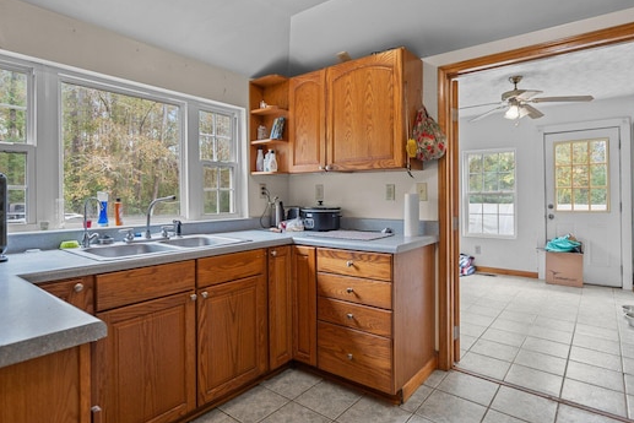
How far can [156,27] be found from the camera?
225cm

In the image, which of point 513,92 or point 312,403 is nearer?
point 312,403

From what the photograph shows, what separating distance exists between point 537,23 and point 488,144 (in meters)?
3.34

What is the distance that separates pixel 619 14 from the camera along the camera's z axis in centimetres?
177

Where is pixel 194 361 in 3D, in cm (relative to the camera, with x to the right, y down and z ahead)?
(-63, 76, 193)

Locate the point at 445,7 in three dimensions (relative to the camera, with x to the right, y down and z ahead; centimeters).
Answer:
(78, -123, 209)

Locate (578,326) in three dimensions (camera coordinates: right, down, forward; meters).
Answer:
(2.30, 1.01, 3.13)

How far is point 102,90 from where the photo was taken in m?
2.31

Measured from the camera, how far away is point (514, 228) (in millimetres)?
4919

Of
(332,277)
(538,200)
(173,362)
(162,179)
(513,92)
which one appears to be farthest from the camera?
(538,200)

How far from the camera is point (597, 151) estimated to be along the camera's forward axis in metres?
4.32

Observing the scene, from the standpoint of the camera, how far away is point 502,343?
2.84 m

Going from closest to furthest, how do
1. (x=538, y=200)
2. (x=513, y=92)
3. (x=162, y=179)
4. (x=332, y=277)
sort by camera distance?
(x=332, y=277) → (x=162, y=179) → (x=513, y=92) → (x=538, y=200)

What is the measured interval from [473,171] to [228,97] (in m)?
3.91

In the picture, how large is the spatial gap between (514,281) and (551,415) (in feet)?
10.1

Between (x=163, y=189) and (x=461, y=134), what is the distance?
445cm

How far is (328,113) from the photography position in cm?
261

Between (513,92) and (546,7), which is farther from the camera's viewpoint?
(513,92)

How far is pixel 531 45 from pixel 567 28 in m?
0.18

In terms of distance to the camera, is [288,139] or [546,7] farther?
[288,139]

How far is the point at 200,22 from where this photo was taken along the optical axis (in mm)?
2320

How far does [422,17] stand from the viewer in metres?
2.19

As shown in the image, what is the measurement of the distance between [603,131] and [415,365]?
4026 mm
